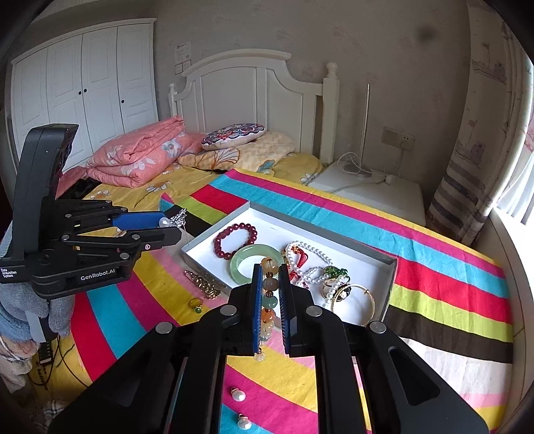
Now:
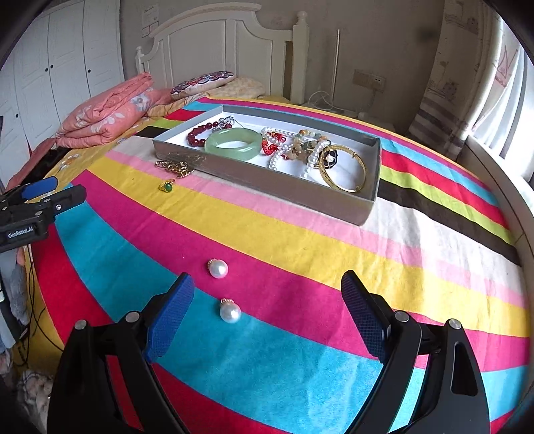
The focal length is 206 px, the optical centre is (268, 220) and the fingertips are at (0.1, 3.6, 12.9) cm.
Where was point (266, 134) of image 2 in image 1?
[289, 252]
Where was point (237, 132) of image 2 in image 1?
[262, 249]
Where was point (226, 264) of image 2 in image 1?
[245, 393]
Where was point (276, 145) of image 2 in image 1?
[297, 272]
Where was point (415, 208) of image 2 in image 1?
[411, 337]
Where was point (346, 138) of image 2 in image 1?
[365, 255]
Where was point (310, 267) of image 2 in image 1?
[304, 398]
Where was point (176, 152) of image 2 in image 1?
[203, 272]
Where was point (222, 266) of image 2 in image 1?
[242, 395]
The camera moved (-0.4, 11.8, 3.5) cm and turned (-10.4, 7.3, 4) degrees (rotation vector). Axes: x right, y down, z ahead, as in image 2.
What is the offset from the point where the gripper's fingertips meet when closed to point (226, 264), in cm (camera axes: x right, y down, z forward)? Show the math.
Same point in image 1: (245, 393)
Lens distortion: too large to triangulate
Depth by eye ≈ 15.6 cm
Right of the camera = (x − centre x) × depth ÷ focal length = (226 − 268) × 15.6 ÷ 206 = -3.2 cm
Down from the camera = (y − centre y) × depth ÷ focal length = (264 − 220) × 15.6 ÷ 206 = 3.3 cm
Offset = (right, down, depth) − fingertips = (-3.2, 3.3, 15.6) − (0.1, 3.6, 12.9) = (-3.3, -0.3, 2.7) cm
Between the fingers? no
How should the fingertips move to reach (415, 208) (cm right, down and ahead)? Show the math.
Same point in image 1: (411, 337)
Lens distortion: too large to triangulate
Depth by eye ≈ 20.3 cm
Right of the camera ≈ 17.7 cm
Down from the camera ≈ -1.5 cm
Offset = (right, down, depth) − fingertips = (17.7, -1.5, 20.3) − (0.1, 3.6, 12.9) = (17.6, -5.1, 7.4) cm
Between the fingers? no
